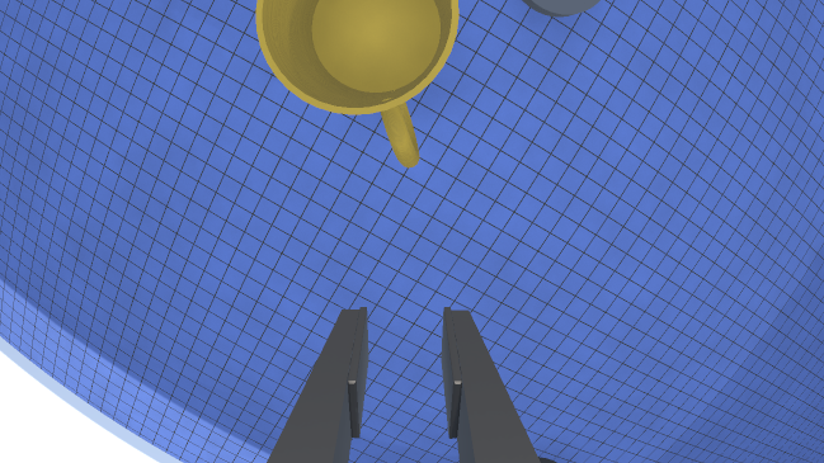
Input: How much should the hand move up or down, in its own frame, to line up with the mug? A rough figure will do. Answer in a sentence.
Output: Relative to where the jaws point in the wrist view, the mug is 0.08 m up.
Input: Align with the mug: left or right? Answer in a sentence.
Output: Relative to the end effector, the mug falls on the left.
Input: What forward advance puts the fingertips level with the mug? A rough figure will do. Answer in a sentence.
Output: The fingertips would draw level with the mug after a forward move of 0.23 m.
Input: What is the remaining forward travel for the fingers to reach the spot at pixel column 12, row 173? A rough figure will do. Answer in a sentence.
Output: The approach-axis offset between the TCP and the spot at pixel column 12, row 173 is 0.24 m.
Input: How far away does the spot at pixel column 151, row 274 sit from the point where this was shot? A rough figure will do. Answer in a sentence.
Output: The z-distance from the camera to the spot at pixel column 151, row 274 is 0.36 m.
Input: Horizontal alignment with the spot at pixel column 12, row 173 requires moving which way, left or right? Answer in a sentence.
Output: In this image, the spot at pixel column 12, row 173 sits on the gripper's left.
